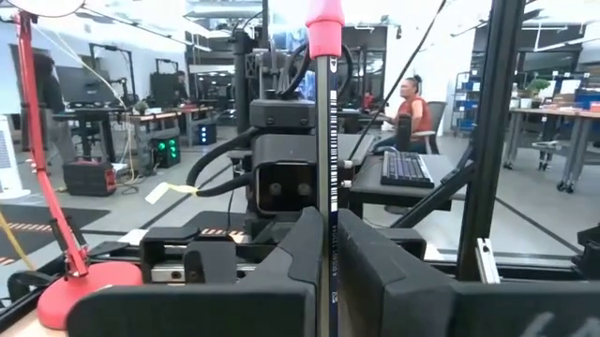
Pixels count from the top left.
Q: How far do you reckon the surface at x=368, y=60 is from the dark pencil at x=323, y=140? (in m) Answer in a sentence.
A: The segment joining the surface at x=368, y=60 and the dark pencil at x=323, y=140 has a length of 5.20 m.
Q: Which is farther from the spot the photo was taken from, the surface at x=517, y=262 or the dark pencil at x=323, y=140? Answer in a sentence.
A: Looking at the surface at x=517, y=262 and the dark pencil at x=323, y=140, the one further back is the surface at x=517, y=262.
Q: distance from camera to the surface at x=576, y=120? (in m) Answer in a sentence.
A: The distance between the camera and the surface at x=576, y=120 comes out to 3.70 m.
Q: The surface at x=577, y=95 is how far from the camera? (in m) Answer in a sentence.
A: Relative to the camera, the surface at x=577, y=95 sits at a depth of 3.85 m.
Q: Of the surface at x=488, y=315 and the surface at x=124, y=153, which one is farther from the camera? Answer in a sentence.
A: Between the surface at x=124, y=153 and the surface at x=488, y=315, the one lying at greater depth is the surface at x=124, y=153.
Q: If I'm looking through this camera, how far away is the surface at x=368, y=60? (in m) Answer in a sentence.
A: The z-distance from the camera to the surface at x=368, y=60 is 4.87 m.
